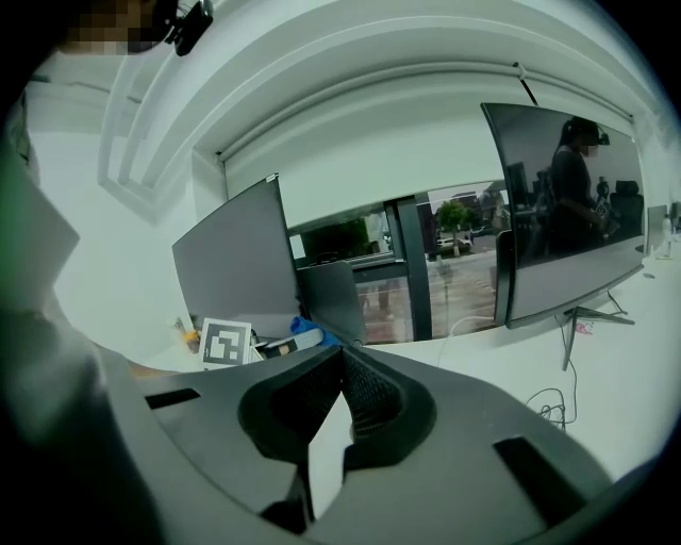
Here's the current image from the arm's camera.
How far away does pixel (265, 213) sit from the point where this was shot? Answer: 29.6 centimeters
Taking depth into account, what's the distance between pixel (414, 174) and pixel (238, 259)? Answer: 64.2 centimeters
Distance of pixel (211, 364) from camera < 40 centimeters? Write 1 for yes and 0 for no. Answer: 1
is pixel (414, 174) behind pixel (391, 327) depth-wise
Write 1 for yes and 0 for no. Answer: 0
From the viewpoint of this shot, is pixel (337, 137) under 30 centimeters away? Write 1 for yes and 0 for no. Answer: 0
In this picture, how far from the camera is pixel (363, 277)? Answer: 73.5 centimeters
What distance is pixel (238, 259) from the camera at? Answer: 34.4 centimeters
Distance, pixel (265, 213) to pixel (363, 277)? Answer: 52.8 centimeters
